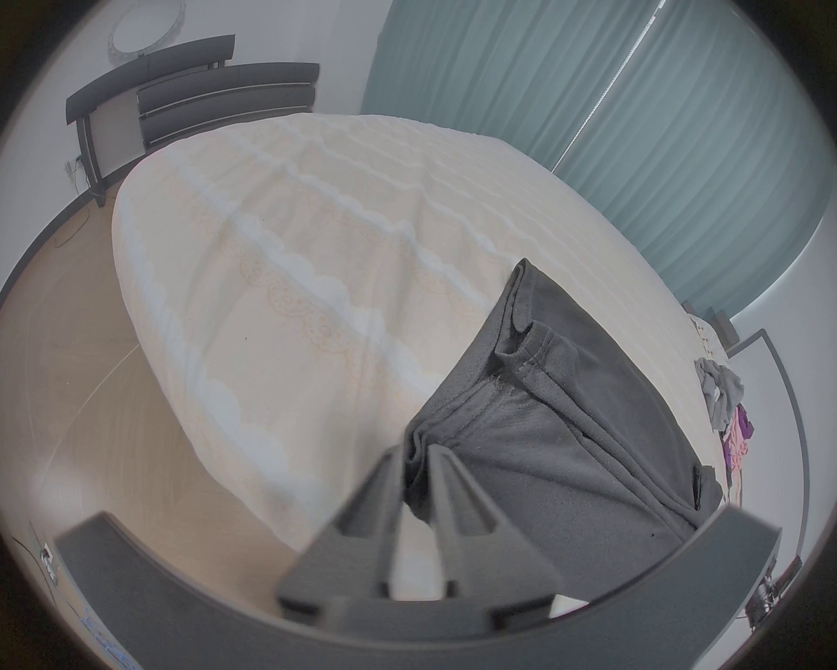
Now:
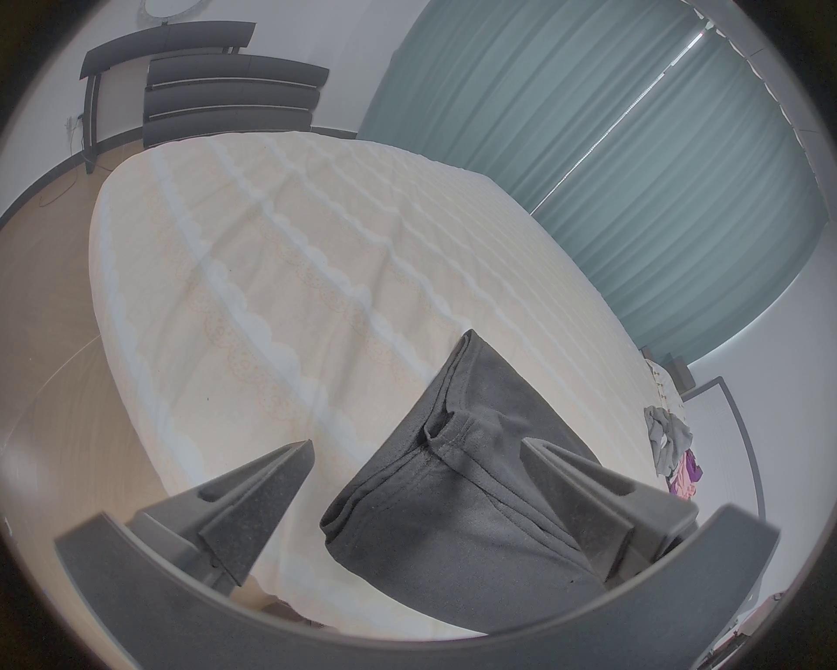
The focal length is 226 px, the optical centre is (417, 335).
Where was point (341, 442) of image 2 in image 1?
[404, 373]
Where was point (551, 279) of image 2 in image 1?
[586, 228]
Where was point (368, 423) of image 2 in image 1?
[431, 352]
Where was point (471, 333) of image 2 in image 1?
[525, 262]
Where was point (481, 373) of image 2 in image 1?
[541, 301]
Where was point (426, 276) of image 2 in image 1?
[464, 218]
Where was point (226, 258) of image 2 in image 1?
[257, 211]
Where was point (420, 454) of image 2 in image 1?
[490, 383]
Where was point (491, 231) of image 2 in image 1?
[517, 183]
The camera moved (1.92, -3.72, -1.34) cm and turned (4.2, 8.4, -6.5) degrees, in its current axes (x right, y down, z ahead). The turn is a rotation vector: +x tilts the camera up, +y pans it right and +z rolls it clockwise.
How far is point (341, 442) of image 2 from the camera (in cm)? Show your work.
Same point in image 1: (404, 373)
Lens distortion: too large to triangulate
Estimated depth ~ 12.0 cm
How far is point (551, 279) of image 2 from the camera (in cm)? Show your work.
Same point in image 1: (586, 228)
Lens distortion: too large to triangulate
Estimated depth ~ 53.4 cm
